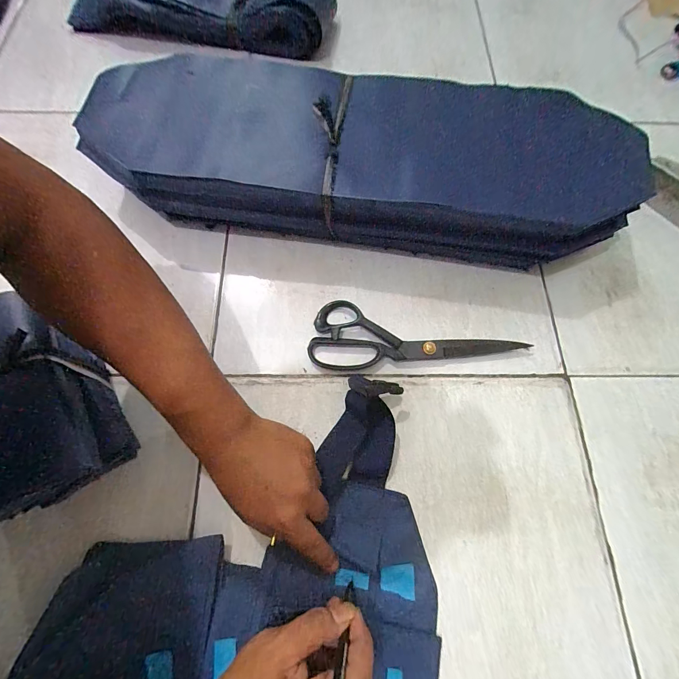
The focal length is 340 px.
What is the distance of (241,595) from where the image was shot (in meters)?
0.31

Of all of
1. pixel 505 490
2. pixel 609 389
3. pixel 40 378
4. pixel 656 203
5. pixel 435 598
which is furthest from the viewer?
pixel 656 203

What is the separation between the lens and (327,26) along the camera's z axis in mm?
547

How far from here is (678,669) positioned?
11.82 inches

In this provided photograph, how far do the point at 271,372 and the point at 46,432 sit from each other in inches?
7.85

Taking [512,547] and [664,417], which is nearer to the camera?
[512,547]

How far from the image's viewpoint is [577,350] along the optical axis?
397 mm

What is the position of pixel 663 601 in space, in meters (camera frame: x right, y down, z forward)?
(0.300, 0.243, 0.319)

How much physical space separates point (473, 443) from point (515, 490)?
58mm

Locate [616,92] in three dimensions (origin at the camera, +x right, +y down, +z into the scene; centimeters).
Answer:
(47.4, -42.3, 58.9)

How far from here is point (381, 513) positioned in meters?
0.33

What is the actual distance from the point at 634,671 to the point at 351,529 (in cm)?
27.0

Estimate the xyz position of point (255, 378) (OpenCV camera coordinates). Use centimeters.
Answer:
(-9.3, 4.3, 38.0)

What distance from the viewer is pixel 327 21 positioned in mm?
530

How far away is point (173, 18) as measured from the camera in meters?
0.51

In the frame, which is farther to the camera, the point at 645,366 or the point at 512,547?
the point at 645,366

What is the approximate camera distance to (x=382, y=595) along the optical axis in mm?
310

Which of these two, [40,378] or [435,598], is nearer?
[40,378]

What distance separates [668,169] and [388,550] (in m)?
0.57

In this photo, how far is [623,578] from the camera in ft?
1.05

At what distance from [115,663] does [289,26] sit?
0.81 meters

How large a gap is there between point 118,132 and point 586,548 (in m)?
0.63

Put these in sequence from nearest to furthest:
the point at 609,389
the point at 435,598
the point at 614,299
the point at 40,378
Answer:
1. the point at 40,378
2. the point at 435,598
3. the point at 609,389
4. the point at 614,299
